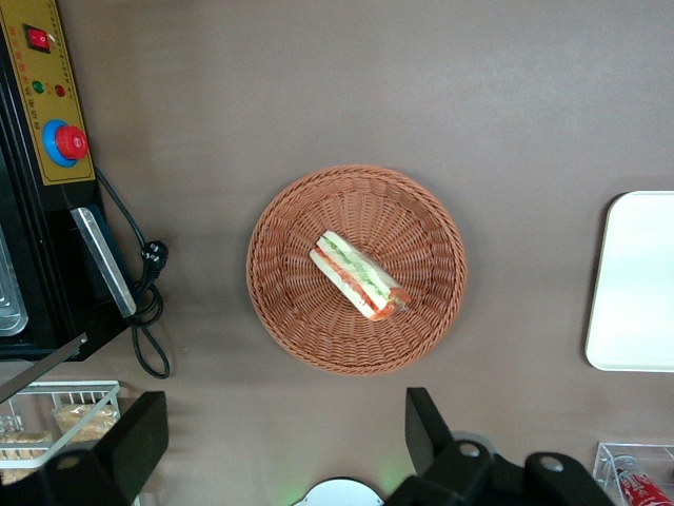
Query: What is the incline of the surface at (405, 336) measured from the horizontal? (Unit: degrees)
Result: 53
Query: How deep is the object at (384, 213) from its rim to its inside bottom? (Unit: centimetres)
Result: 4.3
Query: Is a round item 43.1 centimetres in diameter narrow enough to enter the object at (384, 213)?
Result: no
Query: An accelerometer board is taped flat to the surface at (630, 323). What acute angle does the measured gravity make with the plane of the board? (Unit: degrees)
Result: 88
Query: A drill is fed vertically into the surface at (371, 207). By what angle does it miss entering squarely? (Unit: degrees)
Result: 1
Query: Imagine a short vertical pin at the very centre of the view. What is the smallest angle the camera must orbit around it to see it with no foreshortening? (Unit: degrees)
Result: 75
